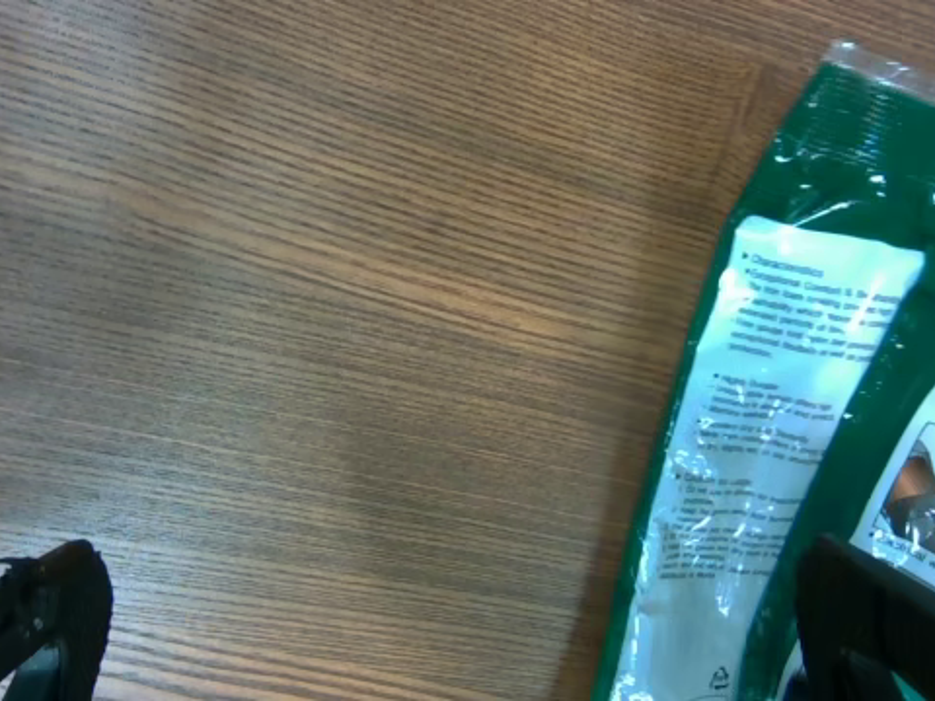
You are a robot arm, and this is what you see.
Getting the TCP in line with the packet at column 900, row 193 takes 129 mm to the right and 33 mm up.
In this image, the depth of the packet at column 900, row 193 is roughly 185 mm.
